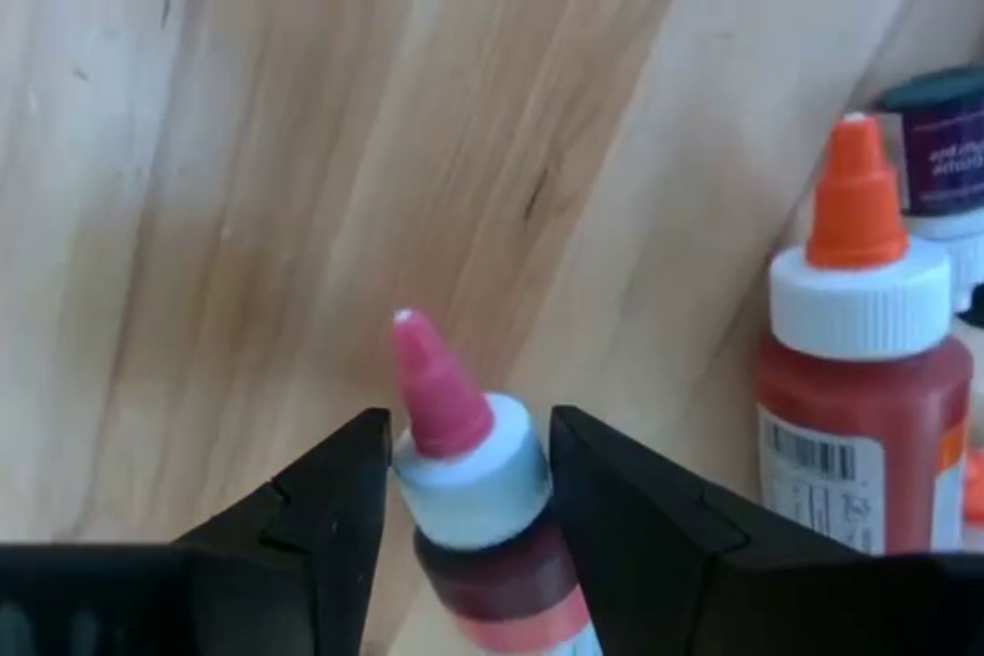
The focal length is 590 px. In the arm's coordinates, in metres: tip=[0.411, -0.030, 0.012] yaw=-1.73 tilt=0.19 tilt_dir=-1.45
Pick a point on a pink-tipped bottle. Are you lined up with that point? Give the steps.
Pink-tipped bottle: at (460, 478)
Going straight down, the gripper lands at: (473, 436)
Offset right in the picture ≈ -0.005 m
Offset up in the picture ≈ -0.003 m
Picture right, in the arm's axes = (cos(yaw), sin(yaw)) = (cos(-1.73), sin(-1.73)) = (-0.159, -0.987)
Picture up, in the arm's axes = (-sin(yaw), cos(yaw)) = (0.987, -0.159)
Move = offset right × picture right + offset up × picture up = -0.005 × (-0.159, -0.987) + (-0.003) × (0.987, -0.159) = (-0.002, 0.005) m
Goal = tip + move = (0.411, -0.030) + (-0.002, 0.005) = (0.409, -0.025) m
Distance to move = √((-0.002)² + 0.005²) = 0.005 m
Lined up (within 0.02 m)? 0.005 < 0.02, so yes
